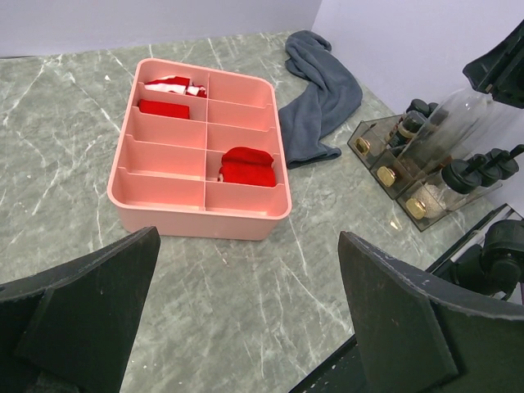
The Euclidean distance from the gripper fingertips to the pink divided tray at x=204, y=221 is 28 centimetres.
